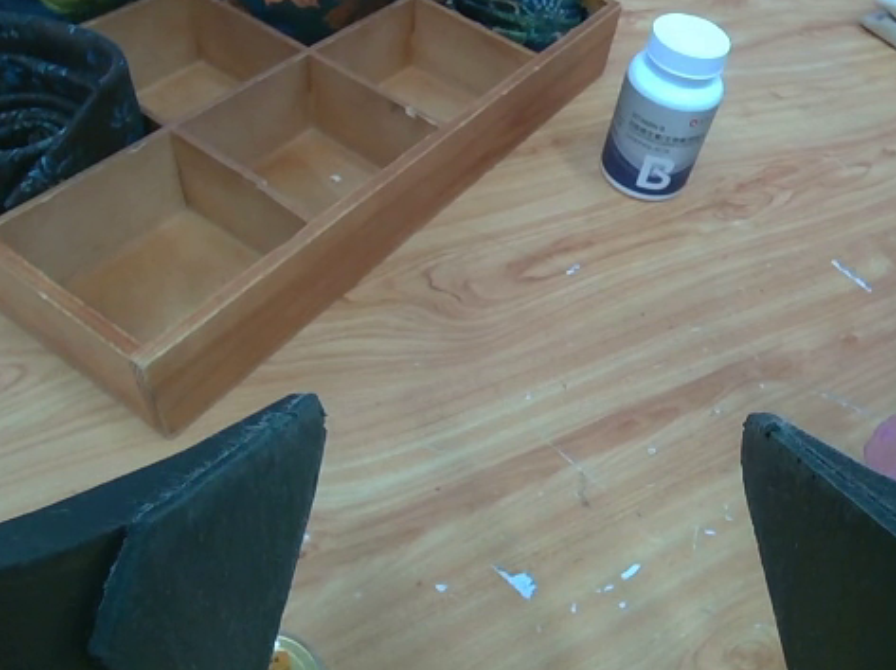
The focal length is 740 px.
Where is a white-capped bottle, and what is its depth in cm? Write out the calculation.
Location: (671, 95)
Endpoints: (637, 197), (697, 18)
Size in pixels = √((697 − 637)² + (197 − 18)²) = 189 px
True size ≈ 9.4 cm
Distance from the camera = focal length × true size ÷ size in pixels = 740 × 9.4 ÷ 189 = 36.8 cm
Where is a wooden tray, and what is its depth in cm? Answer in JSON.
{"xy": [292, 161], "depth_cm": 37.5}
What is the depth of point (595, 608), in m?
0.27
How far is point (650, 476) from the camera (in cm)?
30.2
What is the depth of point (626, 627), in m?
0.26
